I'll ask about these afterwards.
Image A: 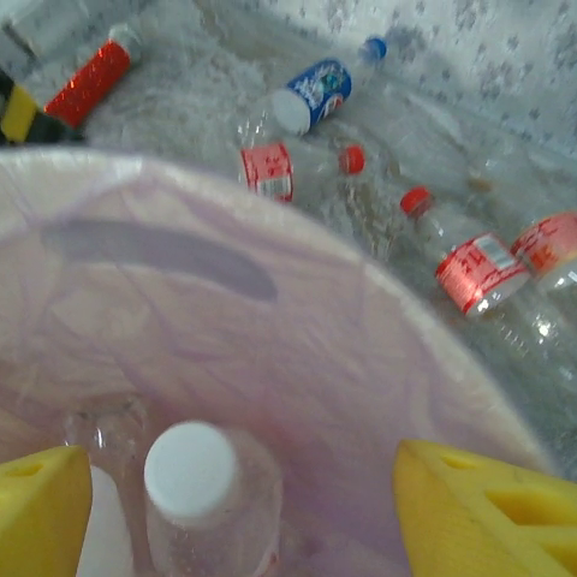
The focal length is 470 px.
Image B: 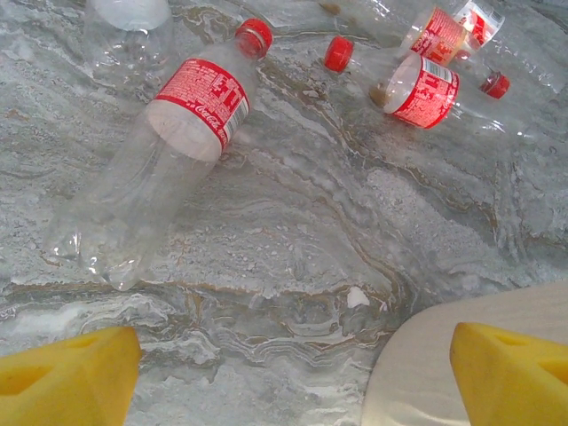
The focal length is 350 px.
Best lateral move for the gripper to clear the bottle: right.
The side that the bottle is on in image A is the right.
